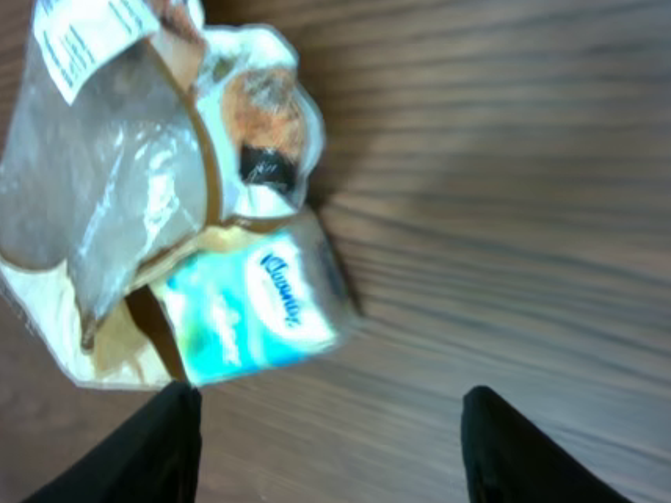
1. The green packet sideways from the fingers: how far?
Left 3.2 cm.
